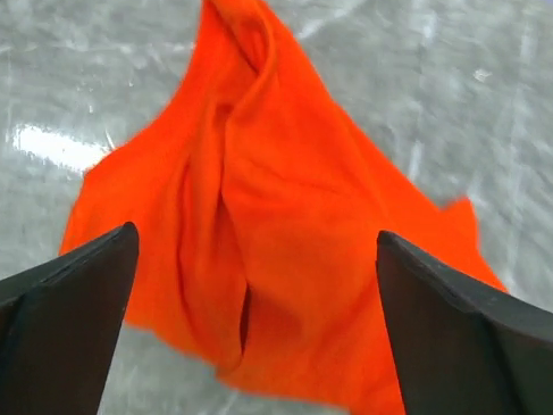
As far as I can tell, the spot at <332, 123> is 0.310 m from the camera.
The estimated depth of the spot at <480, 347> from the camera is 0.076 m.
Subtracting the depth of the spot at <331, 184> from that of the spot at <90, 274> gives -0.196 m.
